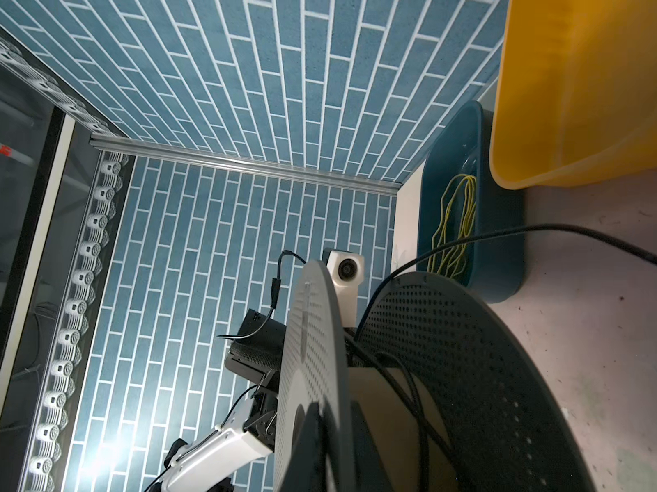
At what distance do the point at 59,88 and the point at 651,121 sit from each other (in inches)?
38.05

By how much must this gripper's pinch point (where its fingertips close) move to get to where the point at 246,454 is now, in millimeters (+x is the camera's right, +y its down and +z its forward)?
(-107, 203, 263)

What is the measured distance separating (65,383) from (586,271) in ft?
3.739

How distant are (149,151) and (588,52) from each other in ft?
3.317

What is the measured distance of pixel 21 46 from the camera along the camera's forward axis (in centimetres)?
54.3

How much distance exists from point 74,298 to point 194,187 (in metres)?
0.450

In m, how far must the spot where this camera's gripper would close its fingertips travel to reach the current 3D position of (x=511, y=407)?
0.065

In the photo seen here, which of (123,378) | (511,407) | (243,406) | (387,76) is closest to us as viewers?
(511,407)

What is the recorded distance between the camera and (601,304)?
22.0 cm

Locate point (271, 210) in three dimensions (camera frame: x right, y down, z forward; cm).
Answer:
(-17.9, -10.3, 88.9)

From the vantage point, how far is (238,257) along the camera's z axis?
85.6 cm

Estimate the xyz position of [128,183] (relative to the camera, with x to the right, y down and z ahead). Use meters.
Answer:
(-0.617, -0.179, 0.871)

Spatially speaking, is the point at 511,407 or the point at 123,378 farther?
the point at 123,378

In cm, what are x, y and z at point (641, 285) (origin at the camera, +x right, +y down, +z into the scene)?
(22.4, 2.6, 19.5)

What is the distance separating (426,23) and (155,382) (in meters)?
0.985

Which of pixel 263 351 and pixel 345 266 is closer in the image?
pixel 345 266

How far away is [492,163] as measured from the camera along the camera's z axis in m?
0.283

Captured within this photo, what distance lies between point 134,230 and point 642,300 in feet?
3.428

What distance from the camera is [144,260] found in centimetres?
83.5

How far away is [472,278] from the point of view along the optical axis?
0.287 meters

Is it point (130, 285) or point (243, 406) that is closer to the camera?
point (243, 406)

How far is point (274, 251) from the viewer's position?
86.7cm

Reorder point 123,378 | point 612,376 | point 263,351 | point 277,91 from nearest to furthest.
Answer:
point 612,376, point 263,351, point 277,91, point 123,378

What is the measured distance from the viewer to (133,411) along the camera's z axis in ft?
2.503

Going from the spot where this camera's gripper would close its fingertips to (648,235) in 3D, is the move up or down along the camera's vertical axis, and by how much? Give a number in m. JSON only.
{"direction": "up", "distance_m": 0.062}

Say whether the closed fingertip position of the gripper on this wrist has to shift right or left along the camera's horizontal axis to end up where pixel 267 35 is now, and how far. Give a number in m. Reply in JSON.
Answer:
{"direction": "left", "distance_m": 0.095}

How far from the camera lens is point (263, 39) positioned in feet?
1.505
